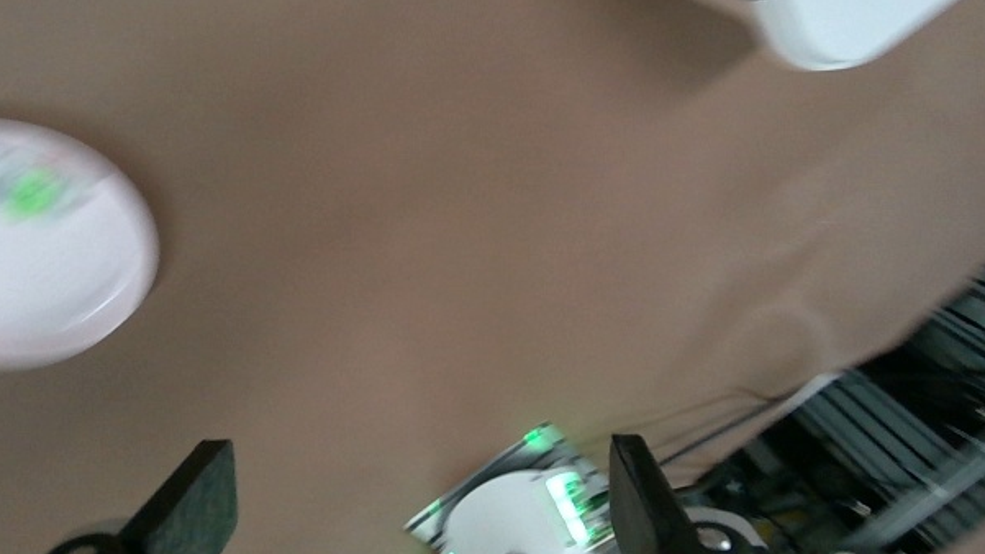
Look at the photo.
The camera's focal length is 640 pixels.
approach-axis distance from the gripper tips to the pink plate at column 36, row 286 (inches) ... 11.8
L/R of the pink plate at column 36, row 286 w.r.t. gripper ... left
